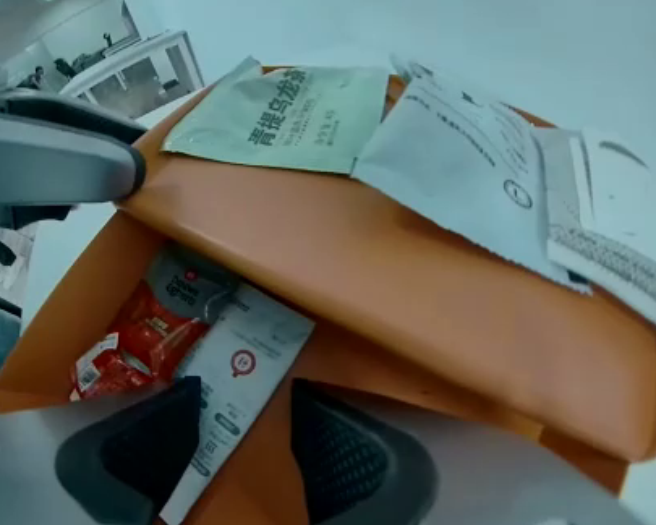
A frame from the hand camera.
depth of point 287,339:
11.1 cm.
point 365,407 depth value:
7.8 cm.
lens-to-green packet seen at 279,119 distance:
10.3 cm.
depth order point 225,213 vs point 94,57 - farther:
Point 94,57.
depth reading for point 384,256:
7.2 cm.
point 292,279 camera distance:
6.8 cm.
